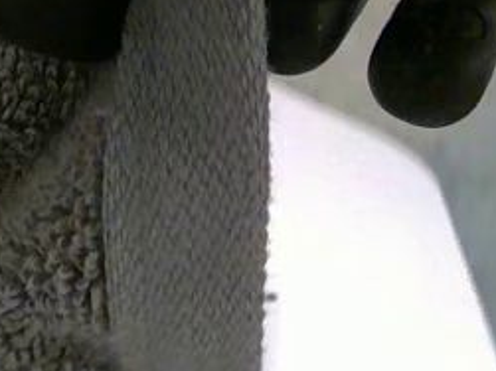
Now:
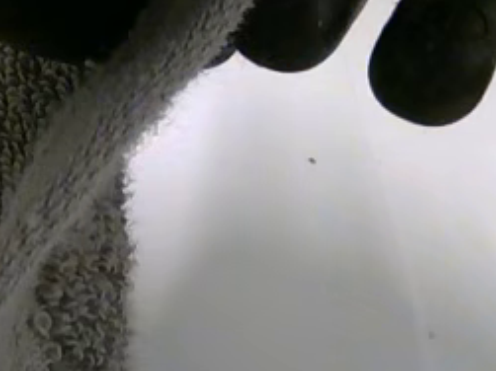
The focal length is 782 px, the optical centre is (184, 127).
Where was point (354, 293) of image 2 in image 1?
out of view
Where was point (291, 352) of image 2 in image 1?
out of view
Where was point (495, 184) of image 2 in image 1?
out of view
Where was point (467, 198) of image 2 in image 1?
out of view
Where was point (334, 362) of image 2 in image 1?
out of view
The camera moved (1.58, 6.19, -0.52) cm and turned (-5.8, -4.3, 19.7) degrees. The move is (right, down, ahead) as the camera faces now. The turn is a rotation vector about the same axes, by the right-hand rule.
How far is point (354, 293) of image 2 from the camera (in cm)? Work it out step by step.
Match in image 1: out of view, so can't triangulate
Estimated depth ≈ 21.0 cm
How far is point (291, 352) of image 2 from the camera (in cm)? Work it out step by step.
Match in image 1: out of view, so can't triangulate
Estimated depth ≈ 18.8 cm
